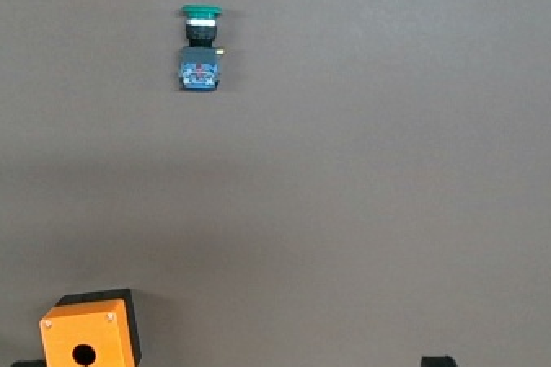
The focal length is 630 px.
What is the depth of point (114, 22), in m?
0.61
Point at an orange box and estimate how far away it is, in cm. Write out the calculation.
Pixel: (90, 341)
Endpoints: (44, 349), (138, 338)
Apparent size = sqrt((138 - 44)^2 + (349 - 338)^2) = 95 px
True size: about 8.8 cm
Depth = focal length * true size / apparent size = 630 * 8.8 / 95 = 58.4 cm
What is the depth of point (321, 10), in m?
0.61
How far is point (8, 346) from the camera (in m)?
0.65
